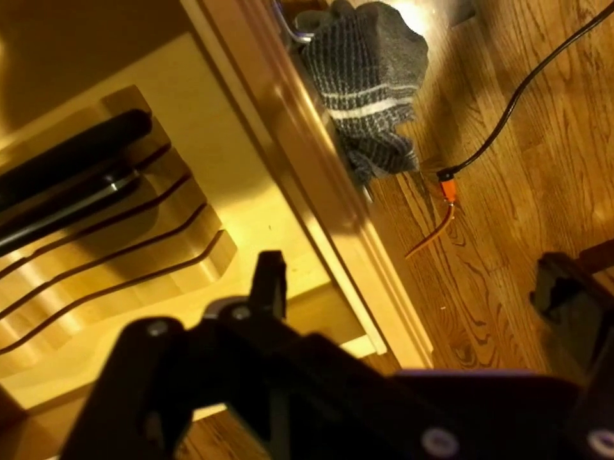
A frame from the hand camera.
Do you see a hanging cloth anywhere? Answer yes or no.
yes

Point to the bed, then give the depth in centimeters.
not visible

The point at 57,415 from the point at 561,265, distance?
42.2 centimeters

